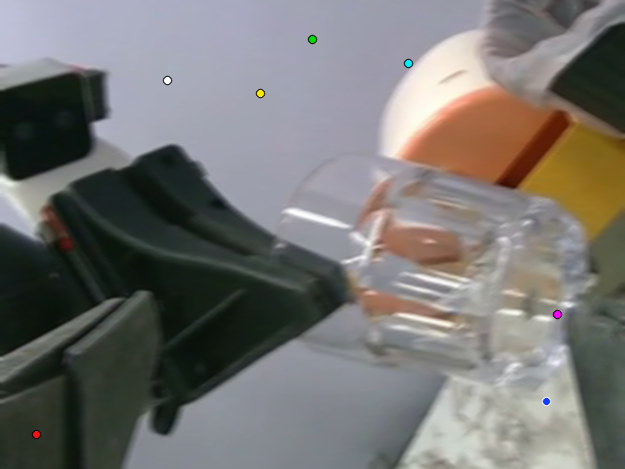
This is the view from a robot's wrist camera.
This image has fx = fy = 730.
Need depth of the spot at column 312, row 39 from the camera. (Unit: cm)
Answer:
84.0 centimeters
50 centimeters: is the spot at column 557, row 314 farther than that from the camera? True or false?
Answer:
false
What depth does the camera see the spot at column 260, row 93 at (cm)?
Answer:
84.2 centimeters
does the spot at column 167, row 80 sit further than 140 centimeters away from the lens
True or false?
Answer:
false
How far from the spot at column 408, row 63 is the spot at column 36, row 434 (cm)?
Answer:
80.8 centimeters
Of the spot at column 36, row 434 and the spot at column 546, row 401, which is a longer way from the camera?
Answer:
the spot at column 546, row 401
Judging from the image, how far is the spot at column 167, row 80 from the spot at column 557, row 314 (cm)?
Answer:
66.8 centimeters
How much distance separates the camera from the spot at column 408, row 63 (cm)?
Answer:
86.2 centimeters
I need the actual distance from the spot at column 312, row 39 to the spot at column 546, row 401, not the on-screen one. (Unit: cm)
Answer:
47.3 centimeters
